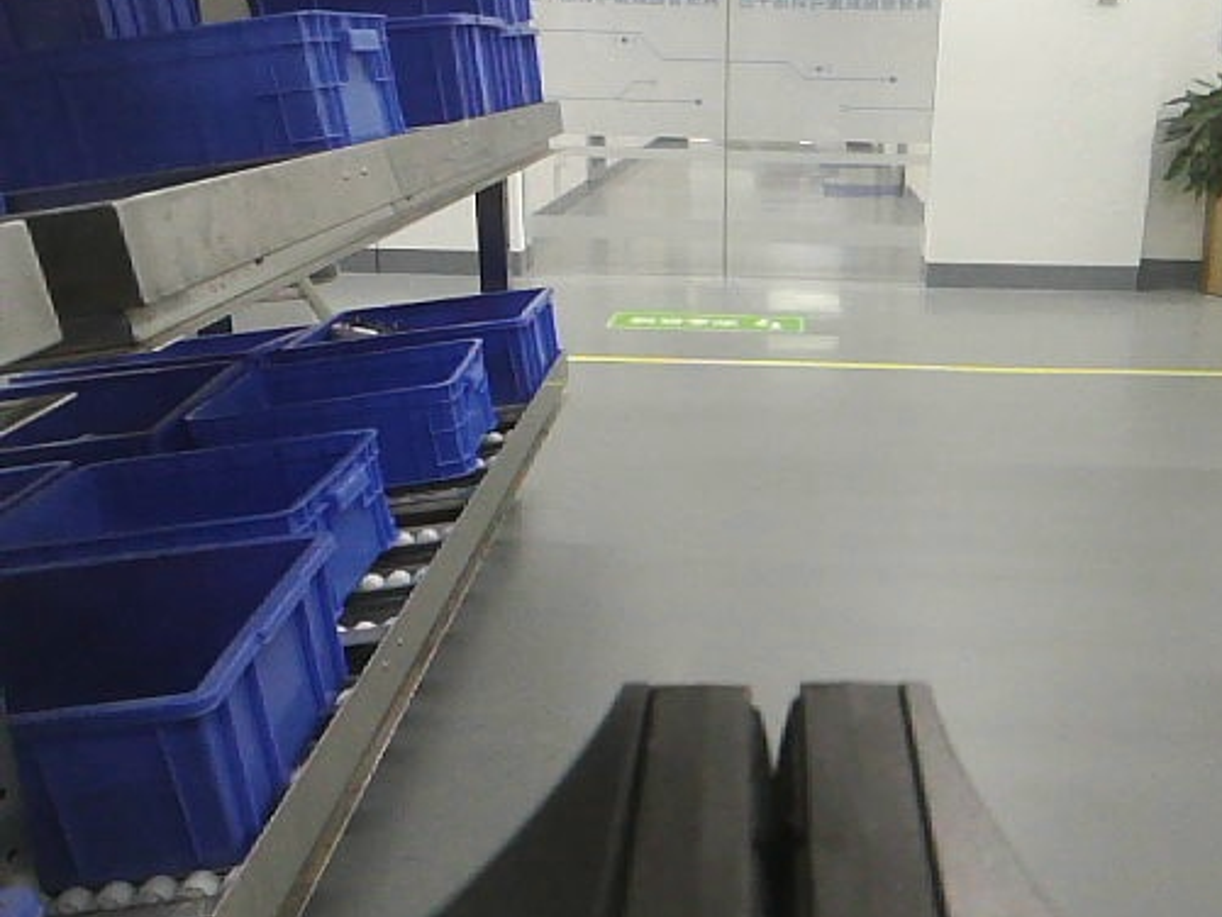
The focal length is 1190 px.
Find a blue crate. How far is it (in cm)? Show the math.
Pixel: (425, 403)
Endpoints: (188, 424), (493, 411)
Apparent size = sqrt((493 - 188)**2 + (424 - 411)**2) = 305 px
Real size ~ 48.8 cm
Distance from the camera = focal length * real size / apparent size = 1190 * 48.8 / 305 = 190.4 cm
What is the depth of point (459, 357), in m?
2.16
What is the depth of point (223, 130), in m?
1.31
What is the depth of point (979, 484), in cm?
293.2
